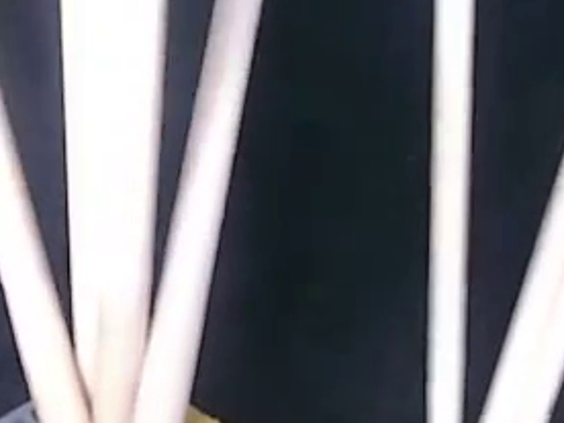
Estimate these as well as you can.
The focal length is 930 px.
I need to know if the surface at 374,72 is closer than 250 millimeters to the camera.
Yes.
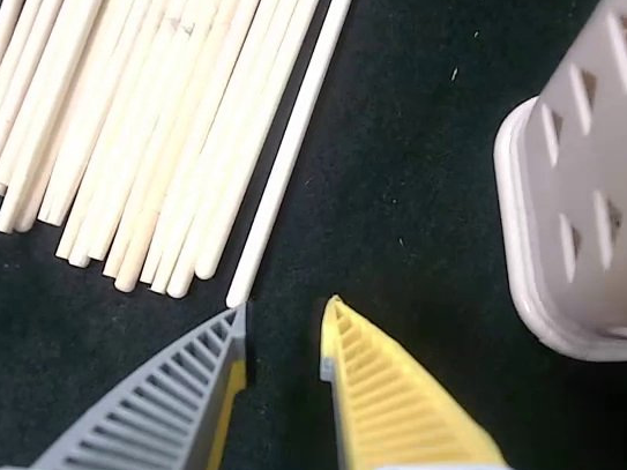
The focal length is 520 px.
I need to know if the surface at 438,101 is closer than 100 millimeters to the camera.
No.
